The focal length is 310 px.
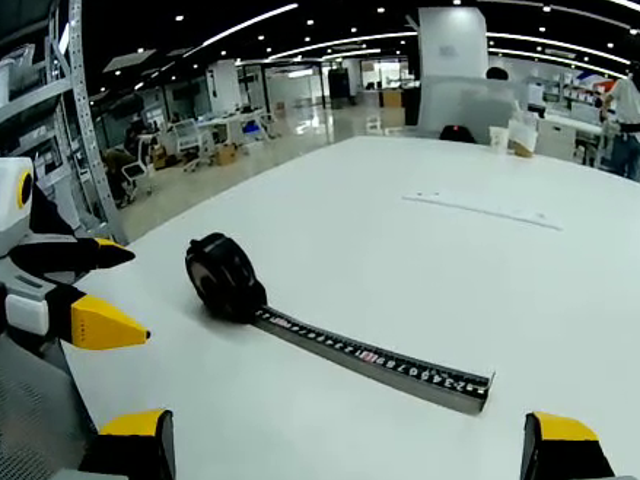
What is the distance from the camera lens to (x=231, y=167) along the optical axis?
13.055ft

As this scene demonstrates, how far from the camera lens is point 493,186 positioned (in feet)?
1.85

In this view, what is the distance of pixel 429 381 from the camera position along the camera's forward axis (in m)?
0.20

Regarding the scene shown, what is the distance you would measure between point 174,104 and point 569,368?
6.48 m

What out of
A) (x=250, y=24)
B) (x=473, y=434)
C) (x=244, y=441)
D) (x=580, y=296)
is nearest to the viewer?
(x=473, y=434)

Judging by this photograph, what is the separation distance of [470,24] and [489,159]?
498.7cm

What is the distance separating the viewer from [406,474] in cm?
15.0

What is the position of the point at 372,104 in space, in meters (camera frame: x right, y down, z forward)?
(0.918, -2.527, 5.277)

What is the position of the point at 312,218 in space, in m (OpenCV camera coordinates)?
(-0.012, -0.036, 0.515)

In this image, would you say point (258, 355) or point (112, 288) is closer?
point (258, 355)

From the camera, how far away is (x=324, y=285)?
0.35m

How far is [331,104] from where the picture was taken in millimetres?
5271

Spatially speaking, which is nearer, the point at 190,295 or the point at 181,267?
the point at 190,295

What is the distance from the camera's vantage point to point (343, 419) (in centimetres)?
19.7

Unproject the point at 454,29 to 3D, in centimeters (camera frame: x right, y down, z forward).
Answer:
(211.4, -359.8, 394.6)

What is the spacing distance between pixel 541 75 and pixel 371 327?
22.406ft

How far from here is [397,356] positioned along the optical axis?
0.23m

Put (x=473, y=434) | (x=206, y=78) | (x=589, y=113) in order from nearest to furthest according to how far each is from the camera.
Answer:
(x=473, y=434)
(x=589, y=113)
(x=206, y=78)

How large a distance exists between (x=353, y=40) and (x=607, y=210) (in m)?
5.84

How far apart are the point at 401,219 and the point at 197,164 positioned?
462.0 centimetres

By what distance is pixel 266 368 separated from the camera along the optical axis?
0.25 metres

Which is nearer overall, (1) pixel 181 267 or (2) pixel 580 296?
(2) pixel 580 296

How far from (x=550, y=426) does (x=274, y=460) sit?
0.18 m
